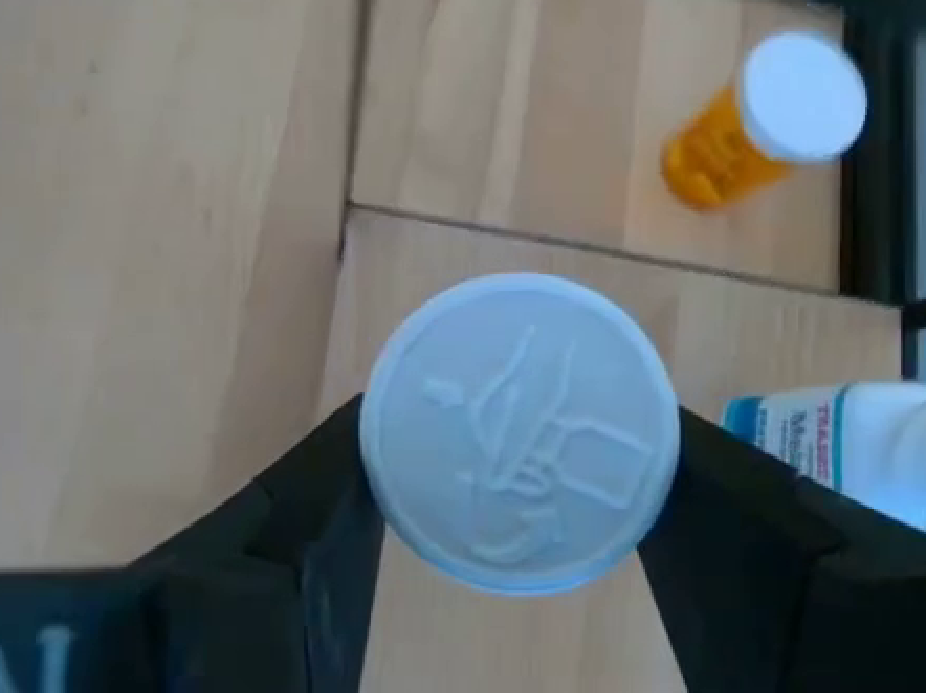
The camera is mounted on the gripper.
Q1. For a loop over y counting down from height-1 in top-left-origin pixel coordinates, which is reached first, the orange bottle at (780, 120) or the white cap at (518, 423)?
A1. the white cap

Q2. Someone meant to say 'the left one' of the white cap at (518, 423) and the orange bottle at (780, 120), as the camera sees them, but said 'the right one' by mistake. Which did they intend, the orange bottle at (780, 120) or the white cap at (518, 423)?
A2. the white cap

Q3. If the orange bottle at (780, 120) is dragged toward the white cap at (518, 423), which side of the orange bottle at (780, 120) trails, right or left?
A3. right

